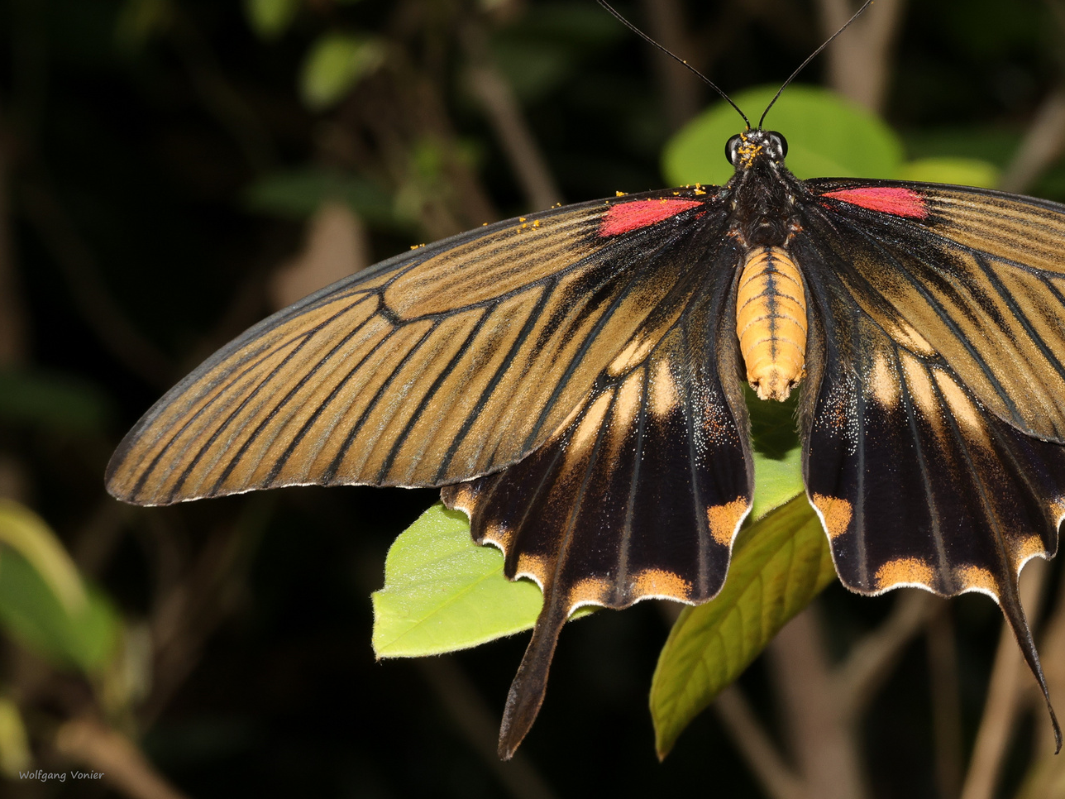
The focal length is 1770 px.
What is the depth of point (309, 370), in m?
0.180
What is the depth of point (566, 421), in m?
0.186
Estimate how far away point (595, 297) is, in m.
0.194
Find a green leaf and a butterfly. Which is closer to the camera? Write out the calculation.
Green leaf: pixel (739, 614), depth ≈ 15.8 cm
Butterfly: pixel (770, 303), depth ≈ 18.4 cm
Depths: 15.8 < 18.4
Answer: green leaf
